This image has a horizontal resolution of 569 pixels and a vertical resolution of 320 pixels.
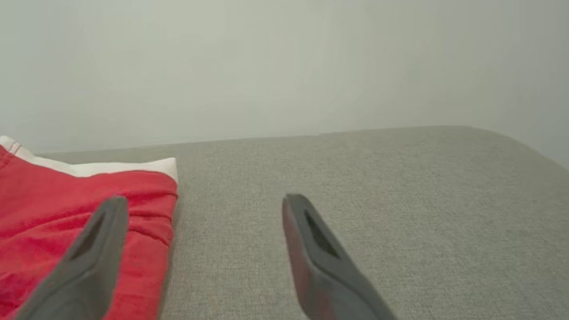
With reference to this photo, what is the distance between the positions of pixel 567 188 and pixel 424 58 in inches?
12.65

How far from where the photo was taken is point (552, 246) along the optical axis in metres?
0.301

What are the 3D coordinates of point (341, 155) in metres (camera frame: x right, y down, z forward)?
(0.060, -0.004, 0.437)

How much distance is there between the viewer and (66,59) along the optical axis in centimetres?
57.3

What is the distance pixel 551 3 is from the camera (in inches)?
25.12

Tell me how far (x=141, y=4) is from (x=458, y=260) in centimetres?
52.3

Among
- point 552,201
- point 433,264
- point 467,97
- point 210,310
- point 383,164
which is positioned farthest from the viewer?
point 467,97

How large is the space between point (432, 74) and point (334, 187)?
37.5 centimetres

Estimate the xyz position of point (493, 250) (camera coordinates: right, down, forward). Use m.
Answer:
(0.146, 0.065, 0.294)

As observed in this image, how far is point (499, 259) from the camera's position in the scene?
287 millimetres

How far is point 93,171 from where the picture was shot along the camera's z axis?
29.3 centimetres

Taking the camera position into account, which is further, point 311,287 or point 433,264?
point 433,264

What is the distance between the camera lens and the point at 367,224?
1.033 ft

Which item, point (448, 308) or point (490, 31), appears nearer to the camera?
point (448, 308)

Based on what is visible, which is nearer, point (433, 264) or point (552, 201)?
point (433, 264)

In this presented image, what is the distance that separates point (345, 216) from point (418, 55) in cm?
40.8

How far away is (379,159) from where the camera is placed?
0.430 meters

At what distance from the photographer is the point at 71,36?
56.1 cm

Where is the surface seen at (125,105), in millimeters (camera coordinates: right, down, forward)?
(-257, -90, 611)

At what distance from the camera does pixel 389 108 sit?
2.200ft

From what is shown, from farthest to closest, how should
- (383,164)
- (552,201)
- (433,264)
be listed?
1. (383,164)
2. (552,201)
3. (433,264)

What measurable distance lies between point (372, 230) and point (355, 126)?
386 mm

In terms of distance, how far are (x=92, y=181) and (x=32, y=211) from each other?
0.049 metres
